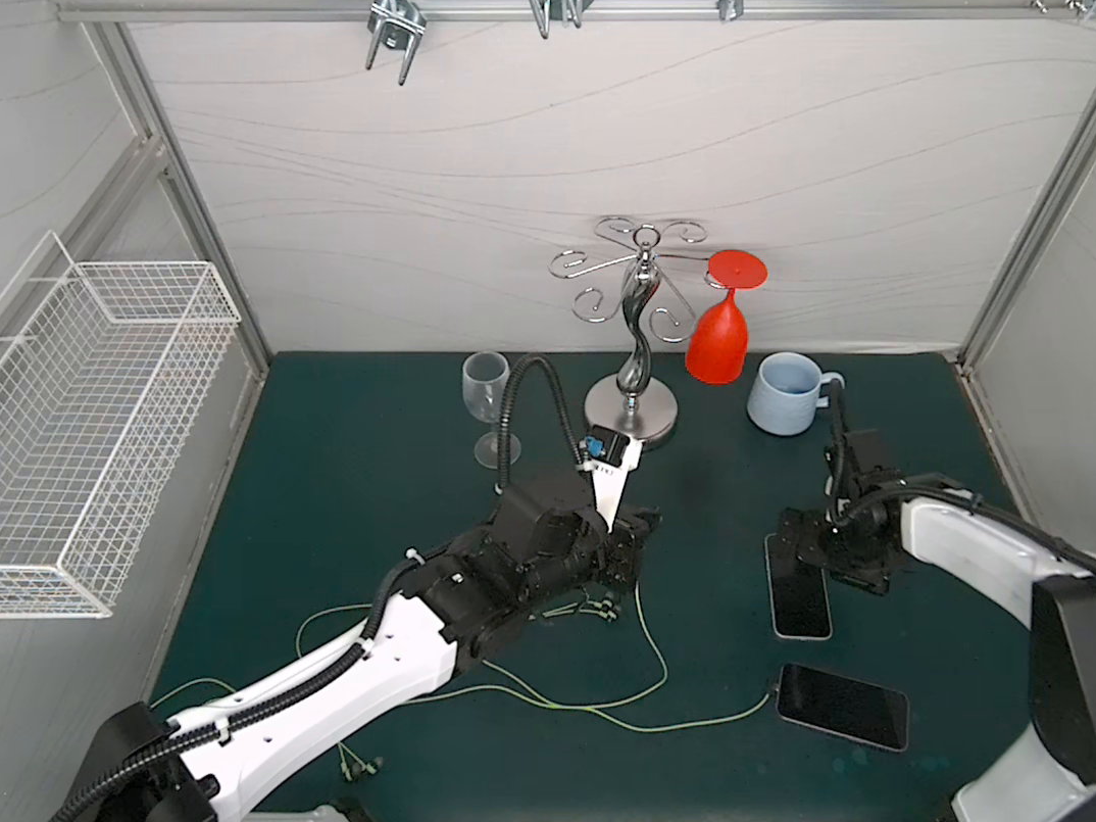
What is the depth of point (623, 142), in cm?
97.5
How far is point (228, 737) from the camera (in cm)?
43.8
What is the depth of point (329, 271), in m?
1.11
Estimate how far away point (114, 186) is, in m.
0.87
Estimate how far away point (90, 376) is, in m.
0.78
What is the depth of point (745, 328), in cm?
101.0
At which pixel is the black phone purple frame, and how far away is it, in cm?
(816, 699), 106.2 cm
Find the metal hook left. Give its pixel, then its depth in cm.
(397, 22), 81.8 cm
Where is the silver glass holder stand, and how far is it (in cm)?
(635, 277), 94.7 cm
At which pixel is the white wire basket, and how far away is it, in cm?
(35, 475), 69.7 cm
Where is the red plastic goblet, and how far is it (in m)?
(719, 335), 0.991 m
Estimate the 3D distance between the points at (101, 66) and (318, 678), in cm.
80.0
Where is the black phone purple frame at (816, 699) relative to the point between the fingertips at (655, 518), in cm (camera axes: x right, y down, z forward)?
25.5, 29.4, 29.1
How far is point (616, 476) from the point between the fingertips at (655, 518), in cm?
11.1
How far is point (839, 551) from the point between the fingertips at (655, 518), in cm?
21.5
